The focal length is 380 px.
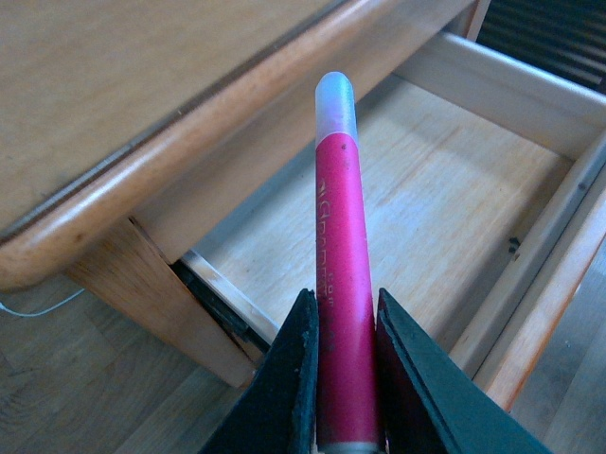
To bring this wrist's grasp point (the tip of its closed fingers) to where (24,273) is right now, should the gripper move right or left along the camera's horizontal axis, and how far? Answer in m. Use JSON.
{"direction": "left", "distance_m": 0.108}

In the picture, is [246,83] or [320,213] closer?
[320,213]

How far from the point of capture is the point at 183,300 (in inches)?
9.80

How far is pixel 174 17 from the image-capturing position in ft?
0.64

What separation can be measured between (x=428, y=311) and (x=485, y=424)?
0.880 feet

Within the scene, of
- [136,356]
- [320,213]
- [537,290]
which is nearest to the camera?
[320,213]

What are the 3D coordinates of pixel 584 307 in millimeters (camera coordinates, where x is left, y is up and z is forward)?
(-471, -126, 625)

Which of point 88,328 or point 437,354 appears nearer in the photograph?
point 437,354

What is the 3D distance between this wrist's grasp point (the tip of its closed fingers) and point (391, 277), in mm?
236

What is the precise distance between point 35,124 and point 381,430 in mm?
175

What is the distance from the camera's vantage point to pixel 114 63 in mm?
178

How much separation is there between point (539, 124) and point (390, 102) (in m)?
0.16

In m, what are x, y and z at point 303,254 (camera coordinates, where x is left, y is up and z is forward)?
(-0.001, -0.020, 0.339)

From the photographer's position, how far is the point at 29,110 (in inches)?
6.41

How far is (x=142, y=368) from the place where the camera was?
0.61 metres

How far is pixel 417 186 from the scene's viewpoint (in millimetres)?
377

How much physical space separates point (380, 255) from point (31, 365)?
61.9 centimetres

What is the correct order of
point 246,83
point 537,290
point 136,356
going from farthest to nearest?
point 136,356 > point 537,290 > point 246,83

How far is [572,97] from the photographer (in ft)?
1.14

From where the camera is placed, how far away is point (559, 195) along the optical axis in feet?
1.04

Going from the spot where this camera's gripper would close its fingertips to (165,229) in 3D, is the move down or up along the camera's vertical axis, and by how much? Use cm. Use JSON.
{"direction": "up", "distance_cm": 2.3}

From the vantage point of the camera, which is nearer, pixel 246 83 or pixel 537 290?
pixel 246 83

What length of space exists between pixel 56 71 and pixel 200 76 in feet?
0.23

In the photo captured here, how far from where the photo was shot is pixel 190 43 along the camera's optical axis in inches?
7.23

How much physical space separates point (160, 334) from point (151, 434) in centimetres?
40.1

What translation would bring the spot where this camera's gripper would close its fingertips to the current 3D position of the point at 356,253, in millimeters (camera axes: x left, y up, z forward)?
(-6, 16, 1)

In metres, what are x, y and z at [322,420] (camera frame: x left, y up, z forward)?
(-0.004, -0.040, 0.080)
